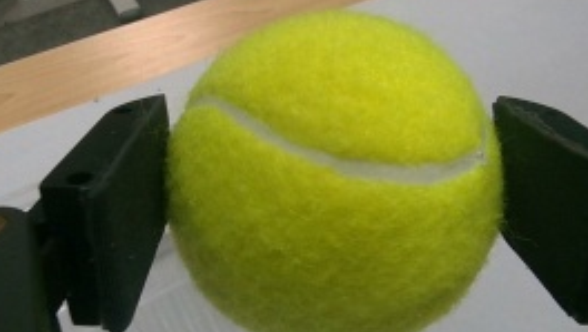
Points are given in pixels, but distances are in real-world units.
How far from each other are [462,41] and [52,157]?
316 mm

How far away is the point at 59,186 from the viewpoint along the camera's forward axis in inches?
2.81

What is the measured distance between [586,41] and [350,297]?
16.44 inches

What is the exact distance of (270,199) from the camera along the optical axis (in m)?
0.07

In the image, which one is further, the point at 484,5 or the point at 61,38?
the point at 61,38

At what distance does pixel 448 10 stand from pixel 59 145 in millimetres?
327

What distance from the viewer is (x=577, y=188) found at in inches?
3.08

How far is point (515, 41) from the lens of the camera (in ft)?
1.28

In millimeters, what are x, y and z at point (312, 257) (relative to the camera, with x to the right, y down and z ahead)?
(3, 13, 68)

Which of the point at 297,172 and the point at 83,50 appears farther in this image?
the point at 83,50

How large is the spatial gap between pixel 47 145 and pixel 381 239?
0.30 meters

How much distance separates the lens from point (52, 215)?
0.07m

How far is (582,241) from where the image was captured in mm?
77

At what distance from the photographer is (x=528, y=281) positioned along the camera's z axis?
26.0 centimetres

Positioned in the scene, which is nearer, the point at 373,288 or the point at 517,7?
the point at 373,288

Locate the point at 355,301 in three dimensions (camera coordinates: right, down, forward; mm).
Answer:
(9, 20, 71)

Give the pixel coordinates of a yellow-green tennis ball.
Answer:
[332,177]

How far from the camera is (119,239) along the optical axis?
7.7 centimetres
